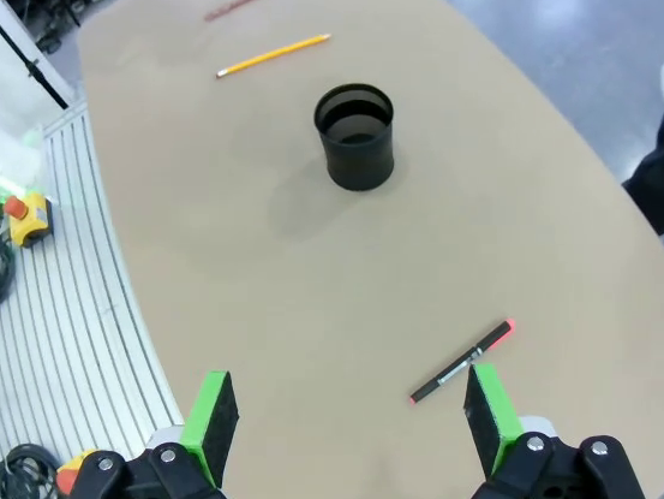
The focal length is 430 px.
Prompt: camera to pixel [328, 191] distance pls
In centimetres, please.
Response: 51.7 centimetres

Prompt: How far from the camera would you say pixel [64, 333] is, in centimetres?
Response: 65.0 centimetres

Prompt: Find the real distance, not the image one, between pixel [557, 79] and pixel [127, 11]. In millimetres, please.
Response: 1729 millimetres

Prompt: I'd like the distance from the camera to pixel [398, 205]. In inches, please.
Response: 19.7 inches

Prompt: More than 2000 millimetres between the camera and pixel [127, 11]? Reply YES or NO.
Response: NO

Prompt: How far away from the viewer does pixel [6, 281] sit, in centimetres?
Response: 69.0 centimetres

